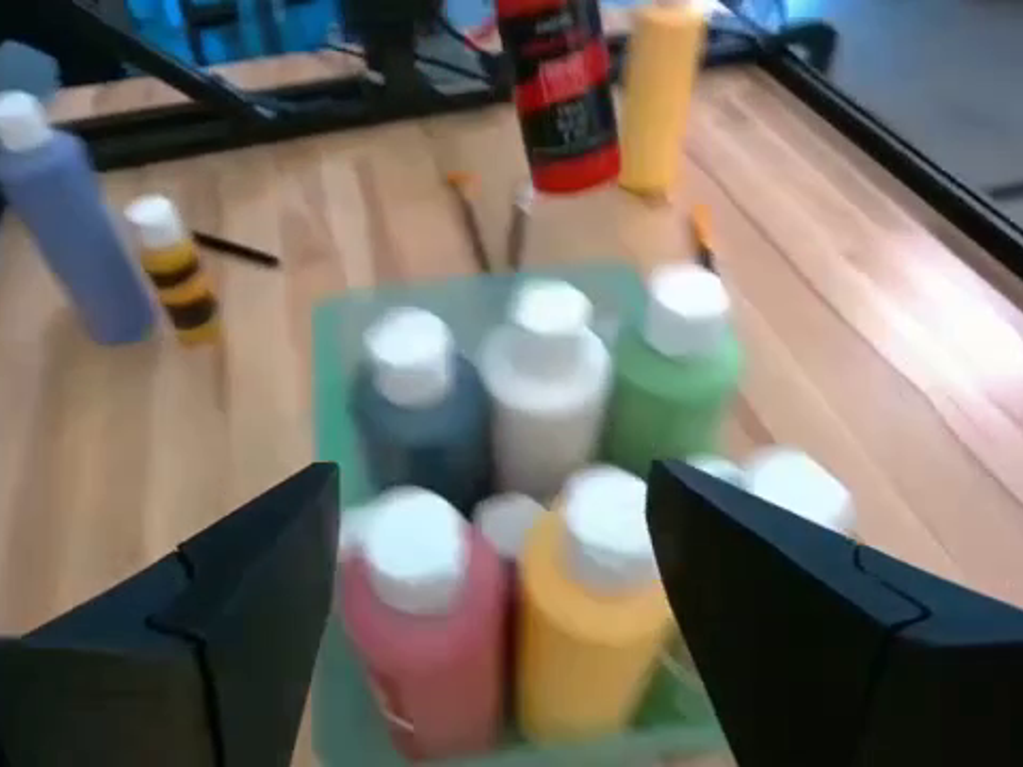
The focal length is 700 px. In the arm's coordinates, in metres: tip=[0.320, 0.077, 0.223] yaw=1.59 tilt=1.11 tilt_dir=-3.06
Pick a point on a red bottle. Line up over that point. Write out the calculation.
Red bottle: pixel (420, 582)
Going straight down, the gripper lands: below the picture
Gap right in the picture ≈ -0.025 m
Gap up in the picture ≈ 0.022 m
Picture right, in the arm's axes = (cos(yaw), sin(yaw)) = (cos(1.59), sin(1.59)) = (-0.019, 1.000)
Picture up, in the arm's axes = (-sin(yaw), cos(yaw)) = (-1.000, -0.019)
Move = gap right × picture right + gap up × picture up = -0.025 × (-0.019, 1.000) + 0.022 × (-1.000, -0.019) = (-0.022, -0.025) m
Goal = tip + move = (0.320, 0.077) + (-0.022, -0.025) = (0.298, 0.052) m
Length of the move = √((-0.022)² + (-0.025)²) = 0.033 m
Lined up already (within 0.02 m)? 0.033 ≥ 0.02, so no
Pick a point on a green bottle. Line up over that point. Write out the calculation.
Green bottle: pixel (676, 354)
Going straight down, the gripper lands: below the picture
Gap right in the picture ≈ 0.061 m
Gap up in the picture ≈ 0.116 m
Picture right, in the arm's axes = (cos(yaw), sin(yaw)) = (cos(1.59), sin(1.59)) = (-0.019, 1.000)
Picture up, in the arm's axes = (-sin(yaw), cos(yaw)) = (-1.000, -0.019)
Move = gap right × picture right + gap up × picture up = 0.061 × (-0.019, 1.000) + 0.116 × (-1.000, -0.019) = (-0.117, 0.059) m
Goal = tip + move = (0.320, 0.077) + (-0.117, 0.059) = (0.203, 0.136) m
Length of the move = √((-0.117)² + 0.059²) = 0.131 m
Lined up already (within 0.02 m)? 0.131 ≥ 0.02, so no
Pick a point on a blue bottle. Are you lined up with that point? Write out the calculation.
Blue bottle: pixel (43, 171)
Going straight down, the gripper lands: below the picture
Gap right in the picture ≈ -0.243 m
Gap up in the picture ≈ 0.280 m
Picture right, in the arm's axes = (cos(yaw), sin(yaw)) = (cos(1.59), sin(1.59)) = (-0.019, 1.000)
Picture up, in the arm's axes = (-sin(yaw), cos(yaw)) = (-1.000, -0.019)
Move = gap right × picture right + gap up × picture up = -0.243 × (-0.019, 1.000) + 0.280 × (-1.000, -0.019) = (-0.275, -0.248) m
Goal = tip + move = (0.320, 0.077) + (-0.275, -0.248) = (0.045, -0.171) m
Length of the move = √((-0.275)² + (-0.248)²) = 0.370 m
Lined up (within 0.02 m)? 0.370 ≥ 0.02, so no
